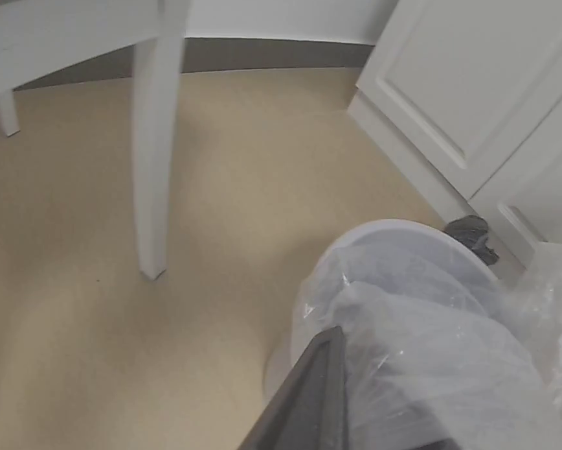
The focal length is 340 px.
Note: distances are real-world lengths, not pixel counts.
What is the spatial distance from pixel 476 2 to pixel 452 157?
1.046 ft

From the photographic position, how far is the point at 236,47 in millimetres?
751

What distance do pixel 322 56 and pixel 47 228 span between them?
2.723 ft

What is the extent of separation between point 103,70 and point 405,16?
2.174ft

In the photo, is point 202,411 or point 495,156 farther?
point 495,156

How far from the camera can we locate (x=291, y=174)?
25.96 inches

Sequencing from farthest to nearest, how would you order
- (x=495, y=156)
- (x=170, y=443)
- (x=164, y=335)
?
(x=495, y=156)
(x=164, y=335)
(x=170, y=443)

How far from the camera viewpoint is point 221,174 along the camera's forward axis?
0.609 m

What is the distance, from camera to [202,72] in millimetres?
765

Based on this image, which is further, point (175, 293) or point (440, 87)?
point (440, 87)

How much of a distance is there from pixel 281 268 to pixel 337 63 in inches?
29.28

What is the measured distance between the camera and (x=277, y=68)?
0.876m

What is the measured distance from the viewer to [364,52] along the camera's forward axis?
98.7 centimetres

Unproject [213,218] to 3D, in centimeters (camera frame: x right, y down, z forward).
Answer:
(-11.0, -0.8, 55.0)

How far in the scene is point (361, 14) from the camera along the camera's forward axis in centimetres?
83.8

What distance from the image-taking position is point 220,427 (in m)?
0.383

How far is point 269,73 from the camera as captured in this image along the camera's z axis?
85.6 cm

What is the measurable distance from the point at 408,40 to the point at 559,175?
420 mm

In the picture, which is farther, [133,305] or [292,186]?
[292,186]

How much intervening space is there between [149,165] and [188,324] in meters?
0.237

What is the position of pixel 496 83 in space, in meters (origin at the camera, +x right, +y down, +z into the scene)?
(0.392, -0.250, 0.493)

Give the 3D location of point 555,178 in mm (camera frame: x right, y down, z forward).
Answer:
(479, -64, 462)

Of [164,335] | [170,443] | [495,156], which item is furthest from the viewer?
[495,156]
